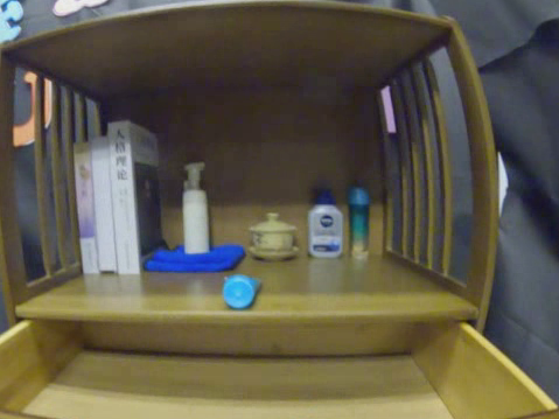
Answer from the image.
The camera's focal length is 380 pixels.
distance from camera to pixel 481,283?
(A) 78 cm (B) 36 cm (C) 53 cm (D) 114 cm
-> (B)
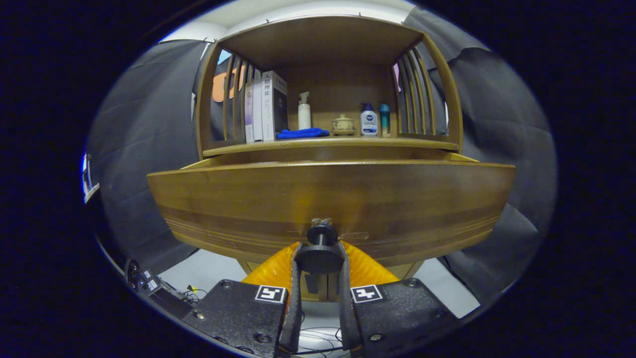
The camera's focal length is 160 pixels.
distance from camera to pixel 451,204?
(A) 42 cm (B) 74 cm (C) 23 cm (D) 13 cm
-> (D)
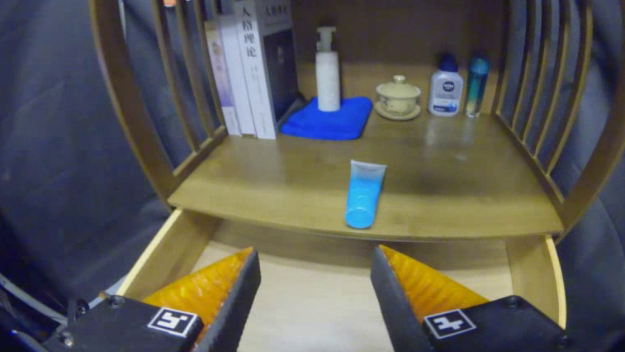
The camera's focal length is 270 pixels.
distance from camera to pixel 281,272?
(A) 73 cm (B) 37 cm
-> (B)
